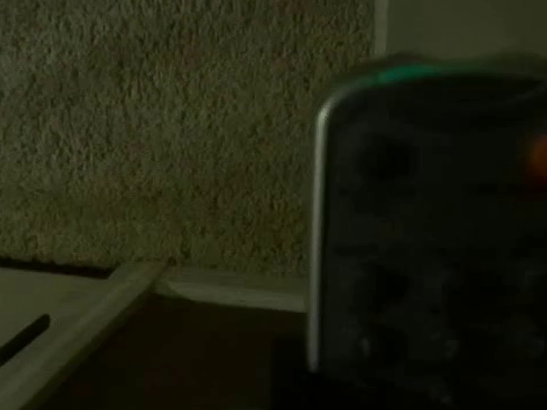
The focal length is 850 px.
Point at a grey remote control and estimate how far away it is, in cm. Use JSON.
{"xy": [457, 205], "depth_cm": 13.4}
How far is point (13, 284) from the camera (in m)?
0.980
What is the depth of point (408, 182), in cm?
13.3
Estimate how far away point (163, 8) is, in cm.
93.5
